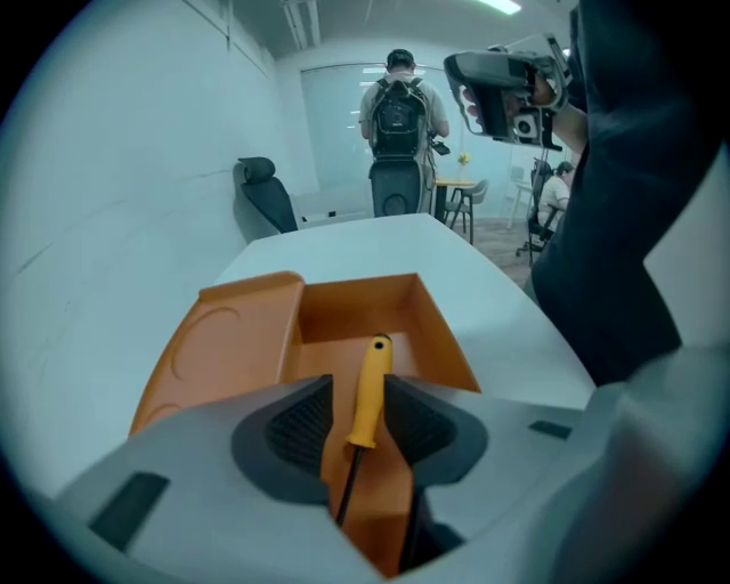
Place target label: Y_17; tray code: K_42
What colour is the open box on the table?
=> Orange
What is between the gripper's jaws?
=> A screwdriver with a yellow handle is between the gripper's jaws.
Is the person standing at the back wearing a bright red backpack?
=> No, the backpack is black.
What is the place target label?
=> Y_17
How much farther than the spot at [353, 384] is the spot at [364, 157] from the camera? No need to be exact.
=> Measured from the camera, the spot at [364, 157] sits behind the spot at [353, 384] by 1.88 m.
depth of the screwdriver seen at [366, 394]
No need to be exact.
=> Relative to the camera, the screwdriver seen at [366, 394] sits at a depth of 0.12 m.
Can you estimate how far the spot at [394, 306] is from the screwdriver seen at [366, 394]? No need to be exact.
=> The actual distance between the screwdriver seen at [366, 394] and the spot at [394, 306] is close to 0.11 m.
